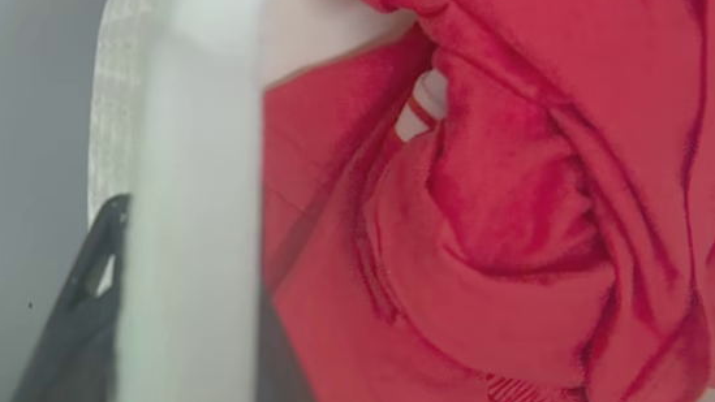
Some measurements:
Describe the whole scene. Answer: A crumpled red piece of fabric, likely a garment, fills most of the right side, with something white showing through a gap in its folds. A blurry pale vertical bar crosses the left part of the view, with a dark, angular part beside it. The far left is a plain grey surface.
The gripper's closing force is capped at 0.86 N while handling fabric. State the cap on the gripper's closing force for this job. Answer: 0.86 N
Please report the distance between the lens and pixel column 663, row 374. Answer: about 263 mm
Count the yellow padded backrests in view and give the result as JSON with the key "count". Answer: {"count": 0}
How far into the scene is pixel column 427, row 290, counting from the camera? Answer: about 226 mm
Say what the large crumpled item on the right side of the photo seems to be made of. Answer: Soft fabric
